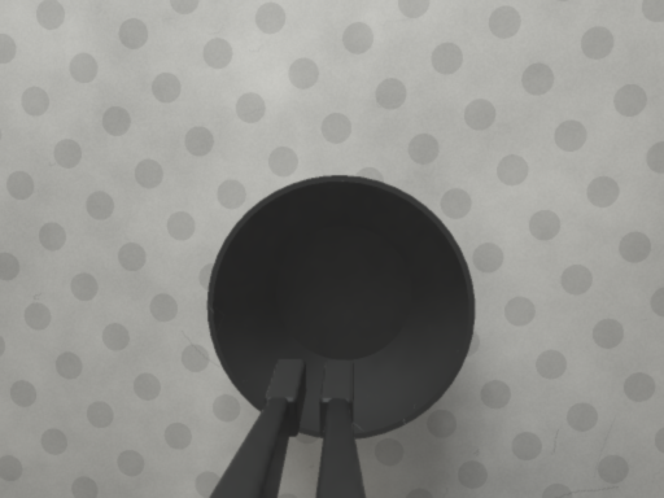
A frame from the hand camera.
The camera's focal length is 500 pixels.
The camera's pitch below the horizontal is 83°.
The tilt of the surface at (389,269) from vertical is 90°.
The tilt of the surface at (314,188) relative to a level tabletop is 72°.
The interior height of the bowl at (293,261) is 31 millimeters.
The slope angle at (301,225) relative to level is 56°.
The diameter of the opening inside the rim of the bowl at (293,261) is 84 millimeters.
